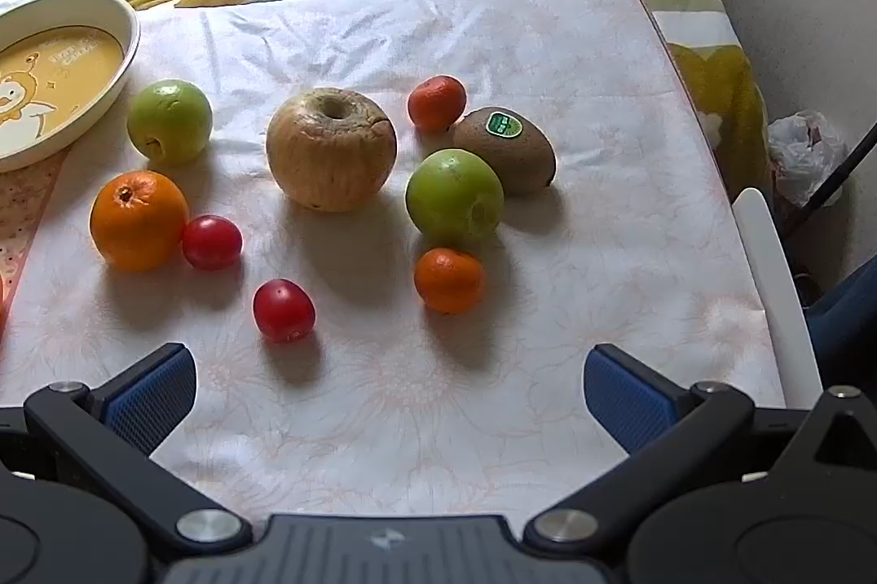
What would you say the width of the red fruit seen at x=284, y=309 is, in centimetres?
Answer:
~3 cm
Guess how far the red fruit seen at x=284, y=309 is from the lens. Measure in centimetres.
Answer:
~30 cm
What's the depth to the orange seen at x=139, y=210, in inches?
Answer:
~12 in
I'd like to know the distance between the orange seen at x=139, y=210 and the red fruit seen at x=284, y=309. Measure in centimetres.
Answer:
~10 cm
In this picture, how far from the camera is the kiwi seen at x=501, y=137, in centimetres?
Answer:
~35 cm
